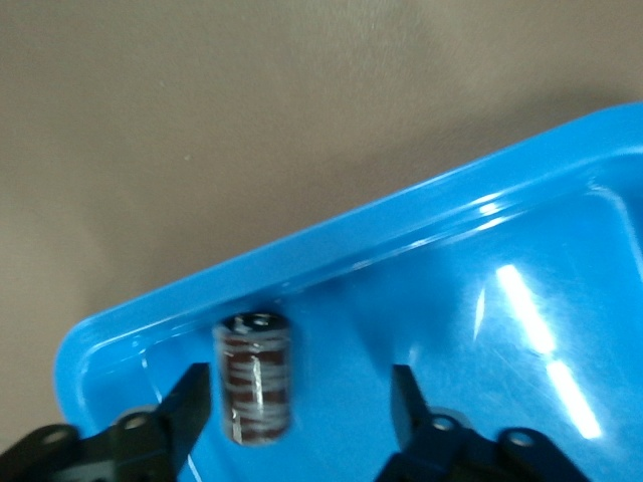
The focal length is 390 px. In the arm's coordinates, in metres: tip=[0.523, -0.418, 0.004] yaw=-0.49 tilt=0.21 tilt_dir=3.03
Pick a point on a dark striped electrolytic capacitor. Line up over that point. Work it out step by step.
Dark striped electrolytic capacitor: pixel (256, 377)
Going straight down, the gripper lands at: (304, 382)
Gap right in the image ≈ -0.013 m
Gap up in the image ≈ 0.014 m
Image right, in the arm's axes = (cos(yaw), sin(yaw)) = (cos(-0.49), sin(-0.49)) = (0.882, -0.471)
Image up, in the arm's axes = (-sin(yaw), cos(yaw)) = (0.471, 0.882)
Move = gap right × image right + gap up × image up = -0.013 × (0.882, -0.471) + 0.014 × (0.471, 0.882) = (-0.005, 0.018) m
Goal = tip + move = (0.523, -0.418) + (-0.005, 0.018) = (0.518, -0.400) m
Length of the move = √((-0.005)² + 0.018²) = 0.019 m
Lined up before the move (within 0.02 m)? 0.019 < 0.02, so yes
